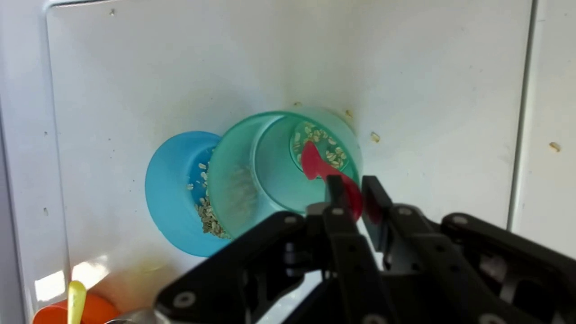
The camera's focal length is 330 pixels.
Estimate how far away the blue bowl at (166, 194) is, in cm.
32.2
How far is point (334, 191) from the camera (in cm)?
14.9
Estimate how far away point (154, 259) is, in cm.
39.5
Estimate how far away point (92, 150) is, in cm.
39.9
